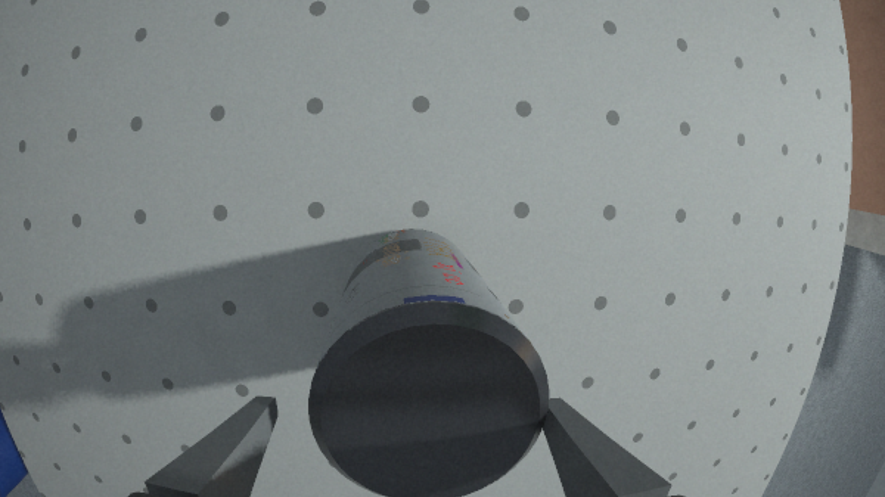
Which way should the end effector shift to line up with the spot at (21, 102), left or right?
left
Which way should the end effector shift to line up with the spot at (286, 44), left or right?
left
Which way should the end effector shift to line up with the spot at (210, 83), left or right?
left
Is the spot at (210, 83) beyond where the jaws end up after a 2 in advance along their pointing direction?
yes
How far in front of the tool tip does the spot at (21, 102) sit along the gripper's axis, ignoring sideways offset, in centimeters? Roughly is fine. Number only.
10
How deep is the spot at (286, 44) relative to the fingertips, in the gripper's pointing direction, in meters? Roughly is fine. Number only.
0.11
